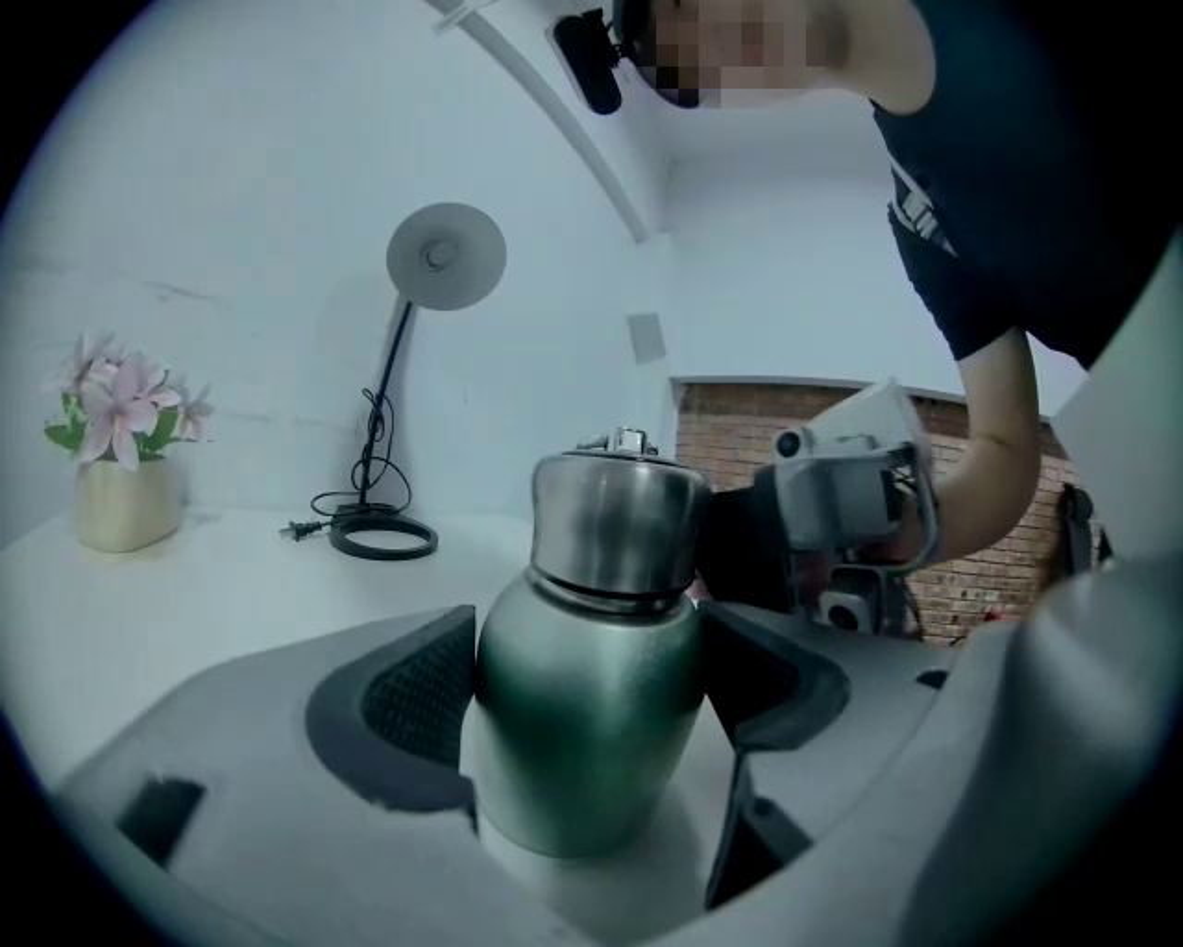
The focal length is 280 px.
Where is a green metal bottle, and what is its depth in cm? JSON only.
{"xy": [586, 713], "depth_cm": 6.7}
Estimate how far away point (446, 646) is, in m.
0.075
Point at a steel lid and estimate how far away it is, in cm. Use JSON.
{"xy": [620, 518], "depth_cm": 7.8}
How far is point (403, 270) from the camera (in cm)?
26.6
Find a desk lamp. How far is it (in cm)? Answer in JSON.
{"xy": [442, 258], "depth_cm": 29.8}
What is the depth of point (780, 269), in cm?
99.0
